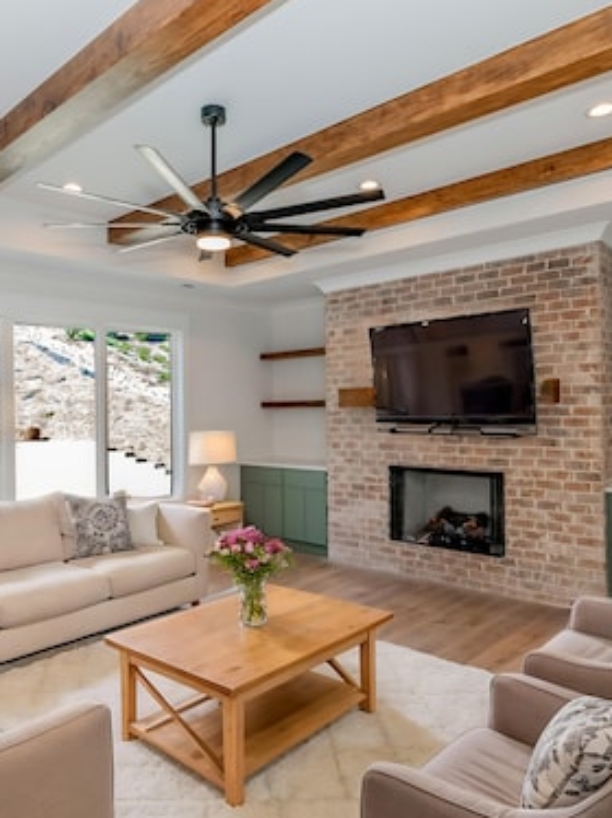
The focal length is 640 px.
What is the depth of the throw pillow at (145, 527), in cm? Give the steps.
Endpoints: (145, 500), (145, 547)
Real span ≈ 33.7 cm
Span in pixels = 547 - 500 = 47 px
Depth = focal length * real span / span in pixels = 640 * 33.7 / 47 = 458.9 cm
